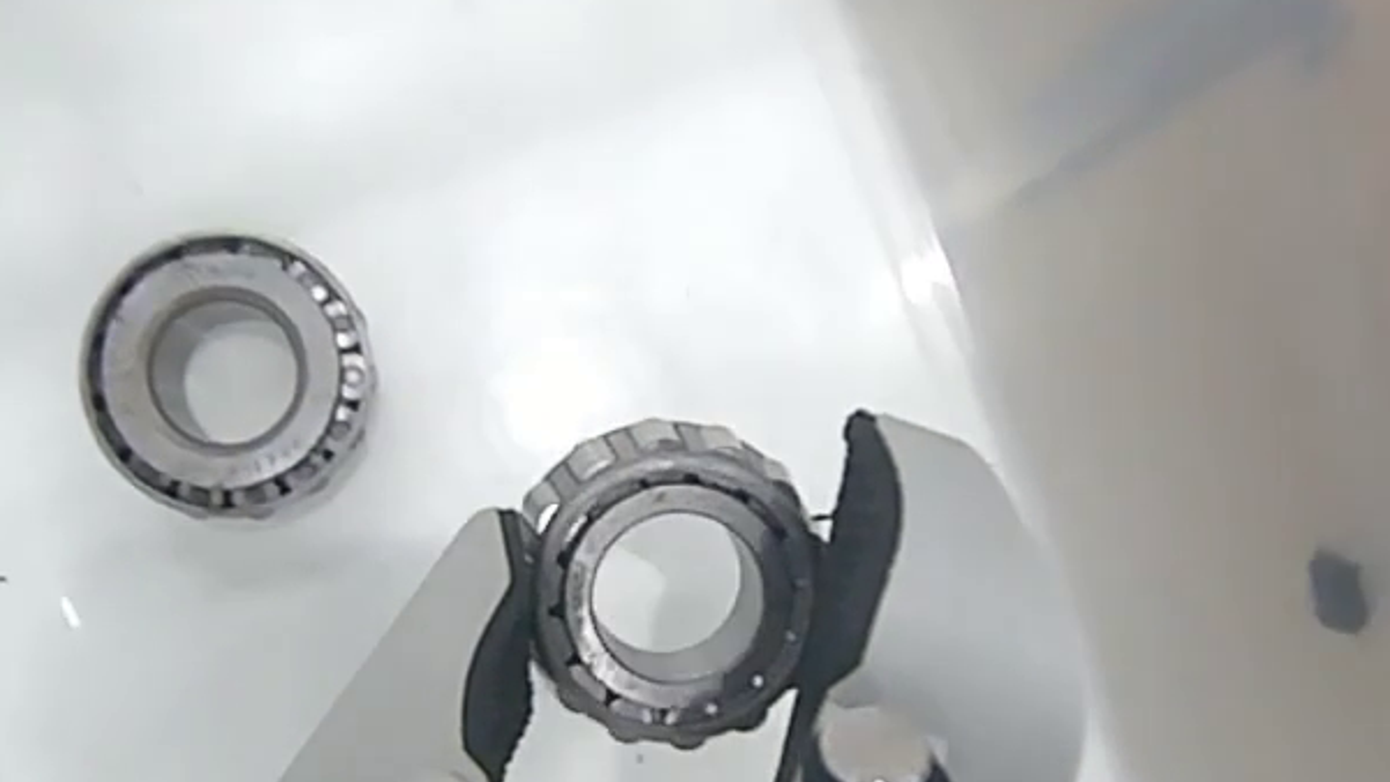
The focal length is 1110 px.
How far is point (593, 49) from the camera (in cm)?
16.5
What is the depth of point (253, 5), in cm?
16.1
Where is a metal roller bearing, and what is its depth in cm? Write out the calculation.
Pixel: (625, 480)
Edge pixels: (661, 421), (686, 747)
Apparent size = √((686 - 661)² + (747 - 421)²) = 327 px
Physical size ≈ 3.6 cm
Depth = focal length × physical size / apparent size = 1110 × 3.6 / 327 = 12.2 cm
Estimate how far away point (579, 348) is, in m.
0.164
